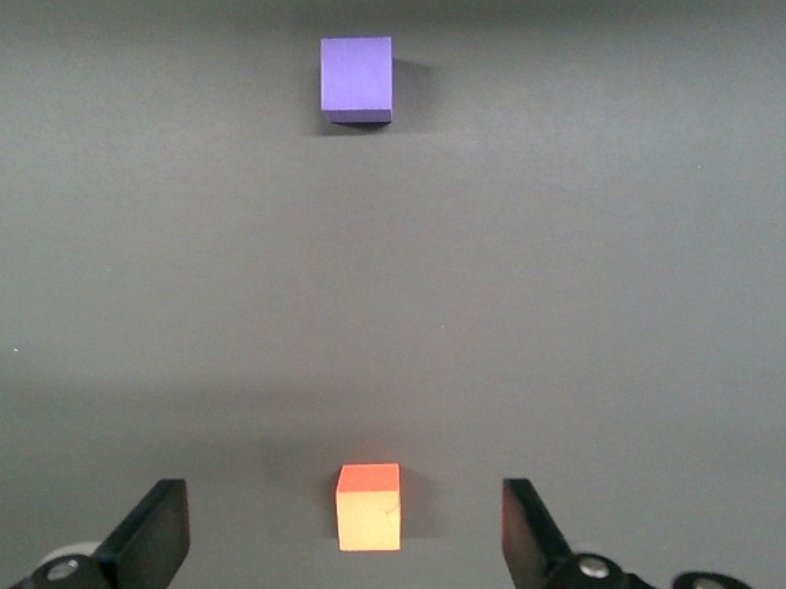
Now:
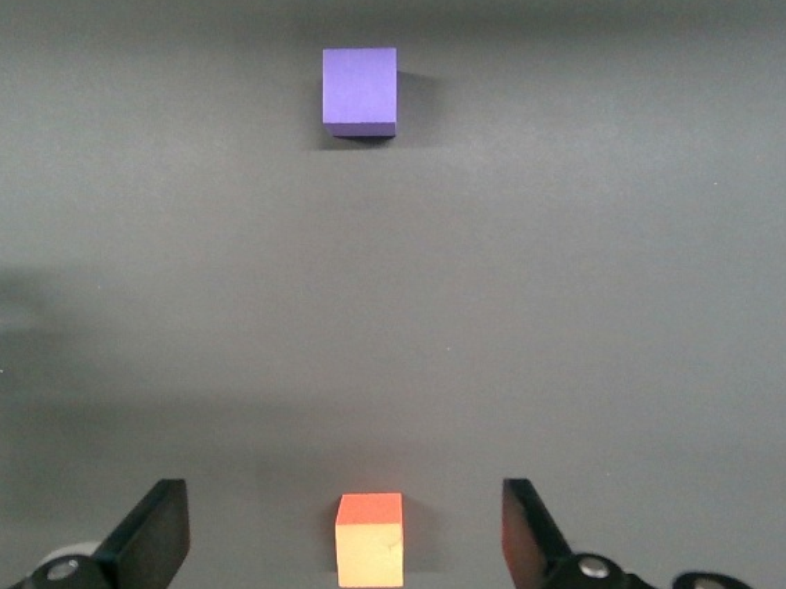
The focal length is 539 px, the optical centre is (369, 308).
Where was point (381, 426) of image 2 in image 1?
[379, 400]
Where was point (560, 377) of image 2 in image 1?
[549, 353]
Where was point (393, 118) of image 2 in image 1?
[388, 105]
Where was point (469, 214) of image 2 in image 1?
[462, 197]
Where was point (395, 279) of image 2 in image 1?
[392, 260]
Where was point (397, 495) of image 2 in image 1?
[394, 465]
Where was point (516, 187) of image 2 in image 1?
[507, 171]
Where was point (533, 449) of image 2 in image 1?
[523, 421]
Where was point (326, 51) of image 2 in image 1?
[324, 41]
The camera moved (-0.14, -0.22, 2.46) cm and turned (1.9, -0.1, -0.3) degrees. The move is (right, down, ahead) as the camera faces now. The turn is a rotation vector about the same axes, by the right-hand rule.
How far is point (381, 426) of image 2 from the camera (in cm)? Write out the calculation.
Match in image 1: (379, 400)
Lens distortion: small
Without the rotation = (379, 400) rotated by (-1.9, 0.1, 0.3) degrees = (379, 419)
Disparity in y = 419 - 426 = -7 px, too small to triangulate
Estimated depth ≈ 54.0 cm
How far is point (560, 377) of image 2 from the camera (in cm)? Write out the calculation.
Match in image 1: (549, 353)
Lens distortion: small
Without the rotation = (549, 353) rotated by (-1.9, 0.1, 0.3) degrees = (550, 372)
Disparity in x = 550 - 560 = -10 px
Pixels from centre = 550 - 369 = 181 px
Depth = (focal length · move right - pixels from centre · move ahead) / disparity = (539 · (-0.14) - 181 · 2.46) / (-10) = (-75.46 - 445.26) / (-10) = -520.72 / (-10) = 52.1 cm
